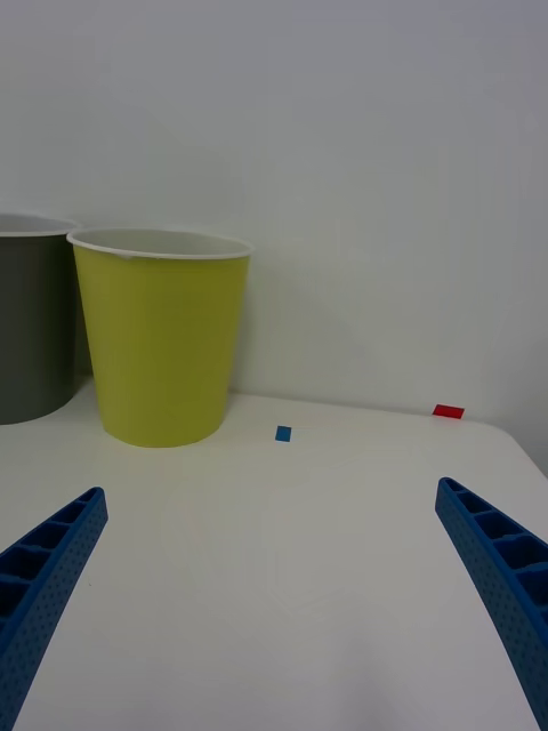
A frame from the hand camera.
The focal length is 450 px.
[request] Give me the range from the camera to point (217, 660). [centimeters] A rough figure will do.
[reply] Approximately 30 centimeters
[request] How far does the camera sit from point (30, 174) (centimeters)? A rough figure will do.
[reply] Approximately 59 centimeters
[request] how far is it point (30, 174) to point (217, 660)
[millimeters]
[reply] Approximately 612 millimeters
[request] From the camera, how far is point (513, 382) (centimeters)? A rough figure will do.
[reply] Approximately 67 centimeters
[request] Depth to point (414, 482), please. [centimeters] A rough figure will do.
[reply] Approximately 52 centimeters
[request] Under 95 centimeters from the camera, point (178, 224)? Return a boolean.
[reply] True
